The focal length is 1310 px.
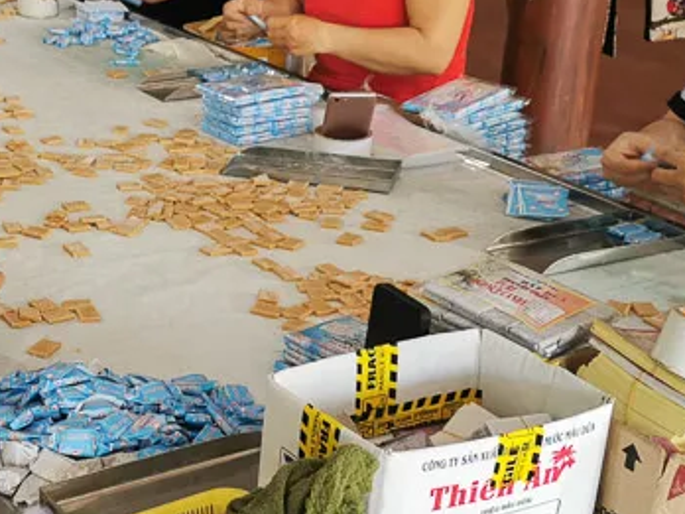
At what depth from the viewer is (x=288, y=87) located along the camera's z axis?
2.86 m

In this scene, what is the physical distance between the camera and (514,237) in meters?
2.32

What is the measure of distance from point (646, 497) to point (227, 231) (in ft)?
3.83

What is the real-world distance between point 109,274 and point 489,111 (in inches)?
43.2

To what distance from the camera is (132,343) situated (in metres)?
1.89

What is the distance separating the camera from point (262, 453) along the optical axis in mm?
1381

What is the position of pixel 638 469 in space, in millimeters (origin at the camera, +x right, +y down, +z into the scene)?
(285, 207, 1310)

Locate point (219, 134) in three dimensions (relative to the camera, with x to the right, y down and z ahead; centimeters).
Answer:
(-27, -26, 283)

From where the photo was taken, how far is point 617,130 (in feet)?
20.9

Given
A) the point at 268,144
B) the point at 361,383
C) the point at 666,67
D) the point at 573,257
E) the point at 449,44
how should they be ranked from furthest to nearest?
the point at 666,67
the point at 449,44
the point at 268,144
the point at 573,257
the point at 361,383

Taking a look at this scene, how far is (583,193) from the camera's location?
2545mm

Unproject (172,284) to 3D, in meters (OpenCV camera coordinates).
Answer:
(-0.27, 0.04, 2.10)

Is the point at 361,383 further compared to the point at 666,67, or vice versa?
the point at 666,67

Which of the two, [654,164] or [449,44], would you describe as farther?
[449,44]

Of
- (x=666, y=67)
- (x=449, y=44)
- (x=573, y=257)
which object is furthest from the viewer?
(x=666, y=67)

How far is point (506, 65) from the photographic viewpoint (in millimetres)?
5118

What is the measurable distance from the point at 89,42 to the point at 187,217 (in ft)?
4.39

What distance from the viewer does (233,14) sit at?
11.9 feet

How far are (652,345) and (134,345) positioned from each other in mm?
762

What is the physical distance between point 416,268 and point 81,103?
1.16 m

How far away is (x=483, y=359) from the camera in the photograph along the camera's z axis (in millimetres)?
1484

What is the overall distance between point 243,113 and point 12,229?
0.67 m

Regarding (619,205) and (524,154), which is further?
(524,154)
